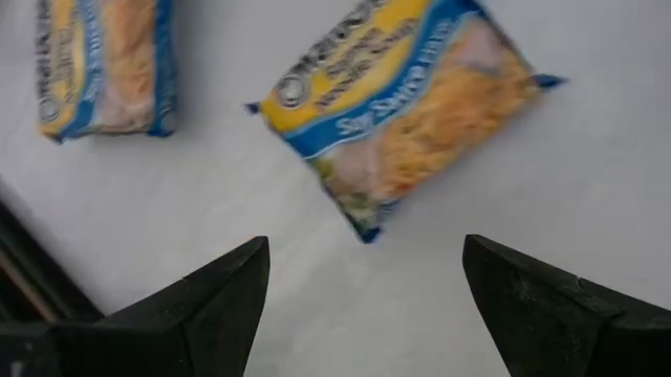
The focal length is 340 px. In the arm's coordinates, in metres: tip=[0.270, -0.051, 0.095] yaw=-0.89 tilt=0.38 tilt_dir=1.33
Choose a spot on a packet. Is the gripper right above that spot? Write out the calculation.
Packet: at (411, 83)
Spot straight below the gripper: (395, 214)
Offset right in the image: about 0.010 m
Offset up in the image: about 0.071 m
Image right, in the arm's axes = (cos(yaw), sin(yaw)) = (cos(-0.89), sin(-0.89)) = (0.629, -0.777)
Image up, in the arm's axes = (-sin(yaw), cos(yaw)) = (0.777, 0.629)
Move = offset right * image right + offset up * image up = 0.010 * (0.629, -0.777) + 0.071 * (0.777, 0.629) = (0.061, 0.037) m
Goal = tip + move = (0.270, -0.051) + (0.061, 0.037) = (0.331, -0.014) m
Length of the move = sqrt(0.061^2 + 0.037^2) = 0.071 m
Lined up (within 0.02 m)? 0.071 >= 0.02, so no
